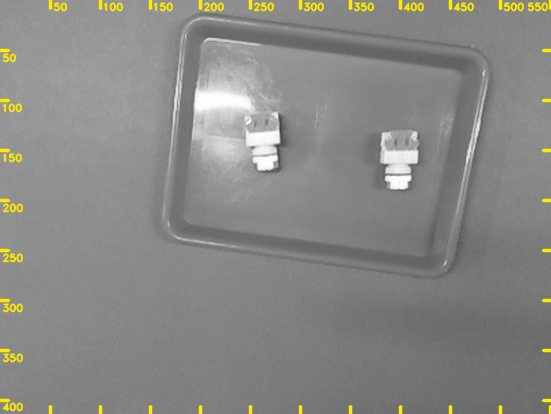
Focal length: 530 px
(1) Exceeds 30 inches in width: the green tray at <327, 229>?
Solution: No
